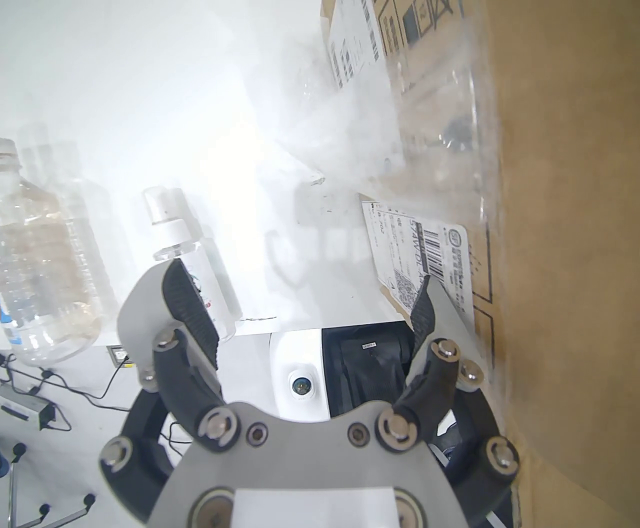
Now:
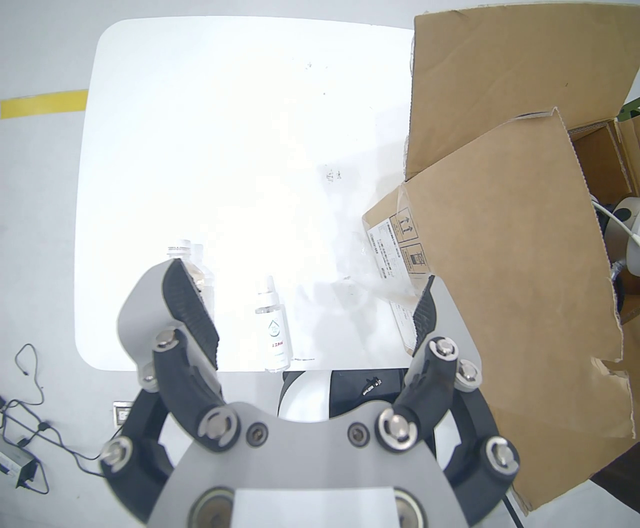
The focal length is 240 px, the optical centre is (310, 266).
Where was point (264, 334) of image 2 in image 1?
hidden
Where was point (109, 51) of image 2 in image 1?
out of view
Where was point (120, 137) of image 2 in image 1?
out of view
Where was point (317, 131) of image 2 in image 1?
out of view
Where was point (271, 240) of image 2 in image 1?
[165, 117]
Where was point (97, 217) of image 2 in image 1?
out of view
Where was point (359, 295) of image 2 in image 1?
[342, 211]
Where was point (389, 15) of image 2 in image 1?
out of view
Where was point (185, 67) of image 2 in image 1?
out of view
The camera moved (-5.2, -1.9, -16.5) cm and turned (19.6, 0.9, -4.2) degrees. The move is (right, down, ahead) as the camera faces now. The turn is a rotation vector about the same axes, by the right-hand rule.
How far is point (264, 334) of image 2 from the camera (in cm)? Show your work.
Match in image 1: hidden, so can't triangulate
Estimated depth ≈ 33.6 cm
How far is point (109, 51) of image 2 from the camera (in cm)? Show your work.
Match in image 1: out of view, so can't triangulate
Estimated depth ≈ 36.8 cm
